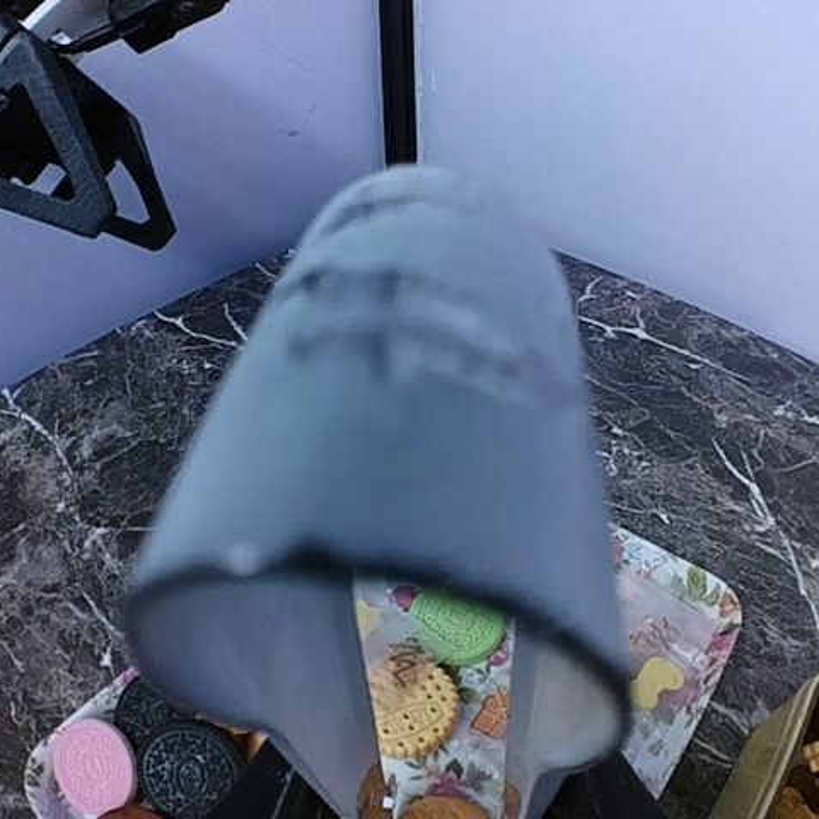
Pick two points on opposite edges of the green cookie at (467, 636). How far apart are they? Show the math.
True size ≈ 3.8 cm
Opposite edges: (419, 620), (497, 646)
Size in the image = sqrt((497 - 419)^2 + (646 - 620)^2) = 82 px
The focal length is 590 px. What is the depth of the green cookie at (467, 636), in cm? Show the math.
Depth = focal length * true size / size in the image = 590 * 3.8 / 82 = 27.3 cm
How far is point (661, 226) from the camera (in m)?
0.521
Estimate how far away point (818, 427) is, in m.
0.374
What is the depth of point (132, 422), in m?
0.384
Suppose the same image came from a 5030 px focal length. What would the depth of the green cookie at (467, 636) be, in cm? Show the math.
Depth = focal length * true size / size in the image = 5030 * 3.8 / 82 = 233.1 cm
